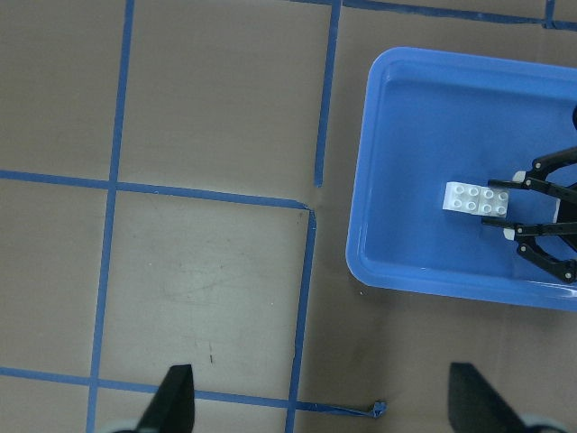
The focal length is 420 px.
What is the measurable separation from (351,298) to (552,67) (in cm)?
33.8

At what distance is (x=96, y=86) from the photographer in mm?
494

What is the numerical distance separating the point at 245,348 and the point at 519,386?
33.0cm

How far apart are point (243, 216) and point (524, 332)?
0.360 m

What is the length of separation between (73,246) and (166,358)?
17.5 centimetres

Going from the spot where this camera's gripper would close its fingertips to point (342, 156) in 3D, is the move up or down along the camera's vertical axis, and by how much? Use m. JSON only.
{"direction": "up", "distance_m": 0.128}

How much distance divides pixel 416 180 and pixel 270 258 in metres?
0.195

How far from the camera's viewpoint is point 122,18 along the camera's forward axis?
49.1 centimetres

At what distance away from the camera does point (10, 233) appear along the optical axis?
0.500 metres

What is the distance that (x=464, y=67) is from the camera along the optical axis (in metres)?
0.456

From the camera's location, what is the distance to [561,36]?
1.582 feet

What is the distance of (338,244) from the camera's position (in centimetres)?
49.4

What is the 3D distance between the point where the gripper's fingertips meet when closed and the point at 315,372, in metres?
0.363

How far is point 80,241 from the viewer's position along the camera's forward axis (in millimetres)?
499

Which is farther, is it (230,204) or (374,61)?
(230,204)

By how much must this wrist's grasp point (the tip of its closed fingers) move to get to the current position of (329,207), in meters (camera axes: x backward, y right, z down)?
(-0.333, 0.032, -0.068)

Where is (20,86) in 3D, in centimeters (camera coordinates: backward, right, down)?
(-49.5, -32.5, -15.5)

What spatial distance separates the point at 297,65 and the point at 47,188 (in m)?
0.331

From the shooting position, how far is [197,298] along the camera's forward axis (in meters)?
0.499

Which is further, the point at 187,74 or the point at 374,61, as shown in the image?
the point at 187,74

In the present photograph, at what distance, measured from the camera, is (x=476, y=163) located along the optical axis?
487mm

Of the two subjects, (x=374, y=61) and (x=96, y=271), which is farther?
(x=96, y=271)

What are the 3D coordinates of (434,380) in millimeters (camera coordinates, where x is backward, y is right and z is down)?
(-497, 169, 196)

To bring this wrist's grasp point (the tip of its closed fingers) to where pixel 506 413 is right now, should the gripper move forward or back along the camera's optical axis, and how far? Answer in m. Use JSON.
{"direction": "back", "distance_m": 0.049}

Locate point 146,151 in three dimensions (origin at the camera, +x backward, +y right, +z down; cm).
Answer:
(-49.5, -17.3, -7.7)
